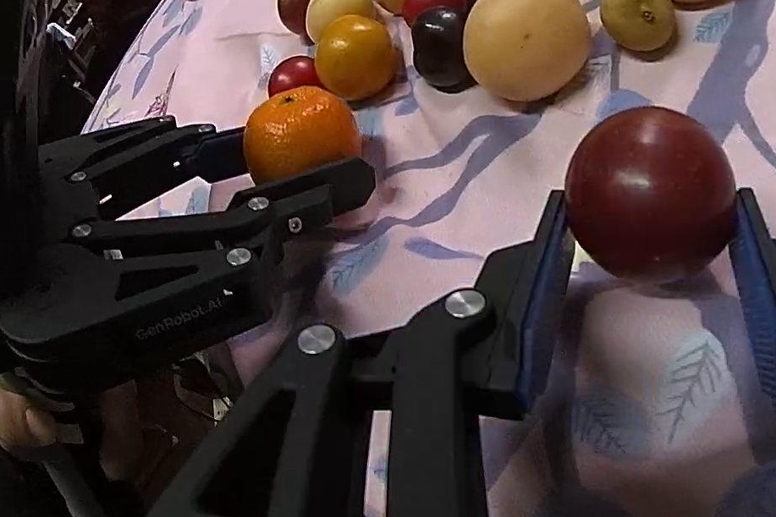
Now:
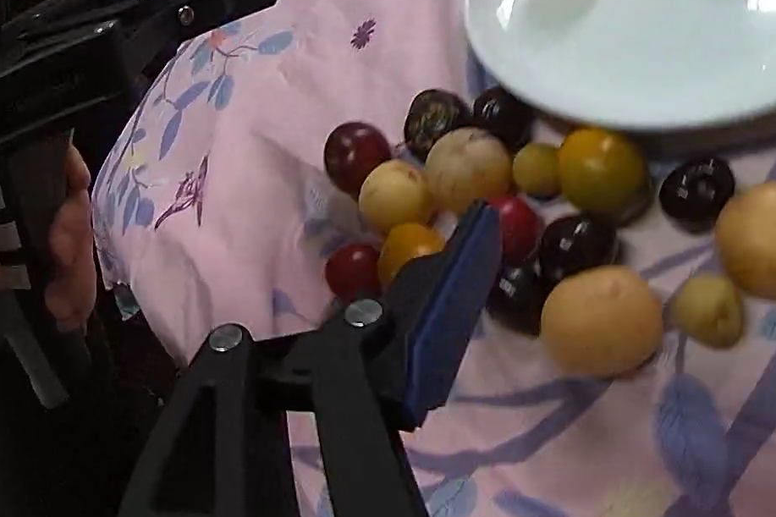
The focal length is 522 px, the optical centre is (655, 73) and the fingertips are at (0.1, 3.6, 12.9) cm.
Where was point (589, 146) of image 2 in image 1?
out of view
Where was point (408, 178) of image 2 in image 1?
out of view
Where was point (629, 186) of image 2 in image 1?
out of view
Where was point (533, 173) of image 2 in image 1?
out of view
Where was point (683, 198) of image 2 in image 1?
out of view
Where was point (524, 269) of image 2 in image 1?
[454, 13]
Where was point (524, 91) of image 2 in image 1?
out of view
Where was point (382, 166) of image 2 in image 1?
out of view
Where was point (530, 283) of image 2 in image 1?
[457, 21]
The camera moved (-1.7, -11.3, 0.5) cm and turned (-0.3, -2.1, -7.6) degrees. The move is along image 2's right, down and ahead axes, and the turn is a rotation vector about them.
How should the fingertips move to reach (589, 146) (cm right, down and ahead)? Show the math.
Same point in image 1: out of view, so can't triangulate
Depth by eye ~ 21.2 cm
Right of the camera = (x - centre x) * depth / focal length = (589 - 655) * 21.2 / 522 = -2.7 cm
Down from the camera = (y - centre y) * depth / focal length = (146 - 73) * 21.2 / 522 = 3.0 cm
Offset = (right, down, depth) - fingertips = (-2.7, 3.0, 21.2) - (0.1, 3.6, 12.9) = (-2.8, -0.6, 8.3) cm
Would the fingertips close on that exact spot? no
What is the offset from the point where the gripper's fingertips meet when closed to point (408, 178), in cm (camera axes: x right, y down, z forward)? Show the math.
Same point in image 1: out of view, so can't triangulate
Depth by eye ~ 22.3 cm
Right of the camera ~ -11.7 cm
Down from the camera ~ 4.9 cm
Offset = (right, down, depth) - fingertips = (-11.7, 4.9, 22.3) - (0.1, 3.6, 12.9) = (-11.8, 1.3, 9.4) cm
Would the fingertips close on that exact spot? no
